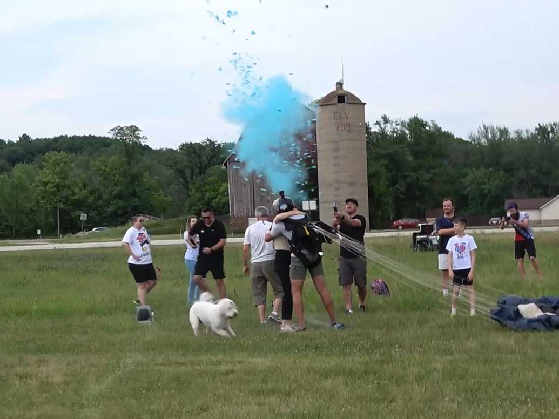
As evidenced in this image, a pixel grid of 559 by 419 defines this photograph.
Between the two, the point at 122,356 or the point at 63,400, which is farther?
the point at 122,356

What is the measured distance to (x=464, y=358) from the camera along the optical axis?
28.6 ft

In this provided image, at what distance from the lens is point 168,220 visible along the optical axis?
249ft

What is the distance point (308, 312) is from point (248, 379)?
5.90m

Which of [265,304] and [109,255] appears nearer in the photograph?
[265,304]

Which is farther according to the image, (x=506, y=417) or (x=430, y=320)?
(x=430, y=320)

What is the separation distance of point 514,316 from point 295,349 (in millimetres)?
3119

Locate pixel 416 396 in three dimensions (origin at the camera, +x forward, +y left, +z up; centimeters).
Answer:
(702, -120, -163)

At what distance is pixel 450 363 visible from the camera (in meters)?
8.47

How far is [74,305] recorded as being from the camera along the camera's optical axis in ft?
51.1

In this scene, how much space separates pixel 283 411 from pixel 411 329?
4.89m

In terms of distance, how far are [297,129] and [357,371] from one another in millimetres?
17696

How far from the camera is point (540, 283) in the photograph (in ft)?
51.1

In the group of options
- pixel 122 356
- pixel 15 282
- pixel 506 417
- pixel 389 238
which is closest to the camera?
pixel 506 417

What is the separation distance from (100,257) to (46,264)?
119 inches

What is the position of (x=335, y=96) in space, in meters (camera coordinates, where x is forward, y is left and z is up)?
(41.24, -2.89, 5.79)

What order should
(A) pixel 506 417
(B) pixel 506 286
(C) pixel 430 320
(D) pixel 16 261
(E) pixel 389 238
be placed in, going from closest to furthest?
(A) pixel 506 417
(C) pixel 430 320
(B) pixel 506 286
(D) pixel 16 261
(E) pixel 389 238

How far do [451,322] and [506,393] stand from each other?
15.6ft

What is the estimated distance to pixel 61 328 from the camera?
1308 centimetres

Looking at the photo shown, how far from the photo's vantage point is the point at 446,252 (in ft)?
45.6

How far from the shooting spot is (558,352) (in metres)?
8.78

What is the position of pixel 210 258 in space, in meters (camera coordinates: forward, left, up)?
(13.81, 1.19, -0.84)

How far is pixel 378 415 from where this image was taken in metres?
6.48
